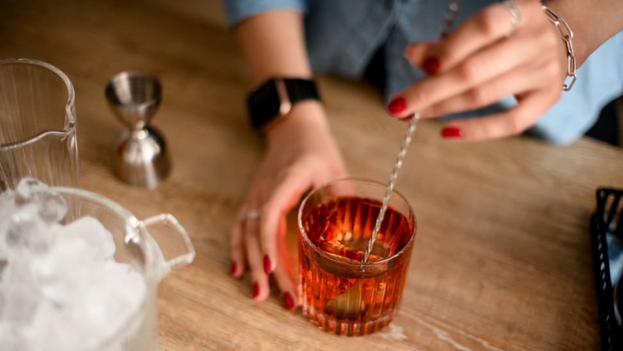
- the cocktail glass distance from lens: 63 cm
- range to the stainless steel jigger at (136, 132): 72 cm
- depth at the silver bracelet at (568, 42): 63 cm
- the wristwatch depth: 78 cm
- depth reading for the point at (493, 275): 67 cm
